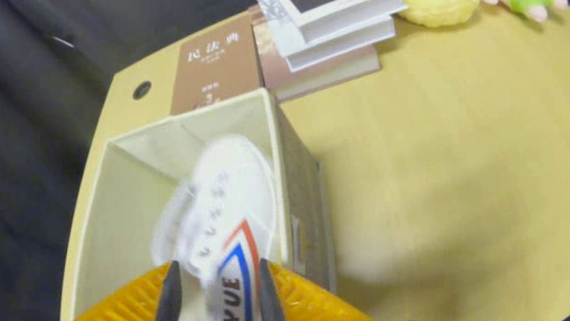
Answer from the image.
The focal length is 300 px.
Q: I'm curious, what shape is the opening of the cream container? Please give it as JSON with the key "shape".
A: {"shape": "rectangular"}
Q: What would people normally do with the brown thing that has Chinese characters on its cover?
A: read it
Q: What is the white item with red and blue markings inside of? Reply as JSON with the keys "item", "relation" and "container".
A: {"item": "white item with red and blue markings", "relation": "in", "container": "open cream box"}
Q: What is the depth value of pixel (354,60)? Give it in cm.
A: 39.8
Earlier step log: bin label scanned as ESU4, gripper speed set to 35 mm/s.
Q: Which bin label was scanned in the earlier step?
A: ESU4
